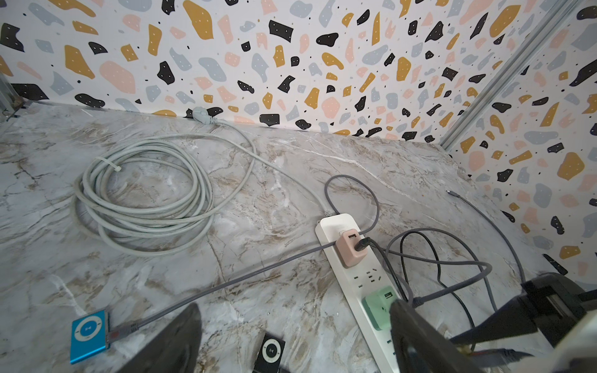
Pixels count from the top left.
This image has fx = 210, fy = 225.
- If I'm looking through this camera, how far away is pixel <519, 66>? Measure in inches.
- 23.4 in
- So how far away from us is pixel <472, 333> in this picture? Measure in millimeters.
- 186 mm
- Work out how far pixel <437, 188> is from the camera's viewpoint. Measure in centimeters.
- 58.8 cm
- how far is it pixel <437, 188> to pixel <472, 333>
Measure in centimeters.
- 48.8 cm
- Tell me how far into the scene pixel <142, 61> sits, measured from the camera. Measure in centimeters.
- 40.5 cm
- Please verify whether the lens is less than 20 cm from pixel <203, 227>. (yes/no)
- no
